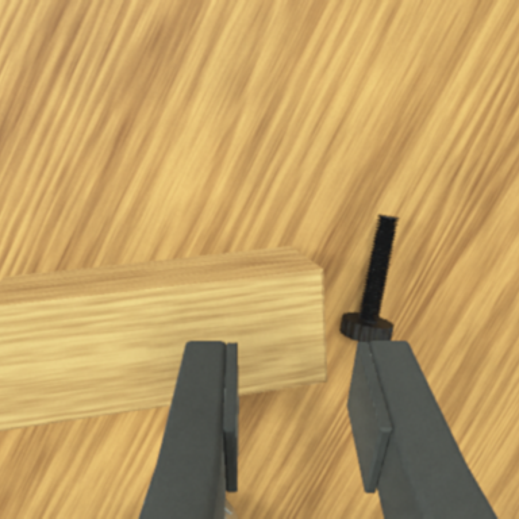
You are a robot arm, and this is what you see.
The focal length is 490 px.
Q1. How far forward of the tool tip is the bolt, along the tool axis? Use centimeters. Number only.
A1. 10.3

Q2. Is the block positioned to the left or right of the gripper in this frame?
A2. left

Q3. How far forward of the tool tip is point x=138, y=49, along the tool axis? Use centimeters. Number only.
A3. 14.0

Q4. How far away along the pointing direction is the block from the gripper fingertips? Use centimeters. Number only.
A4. 5.4

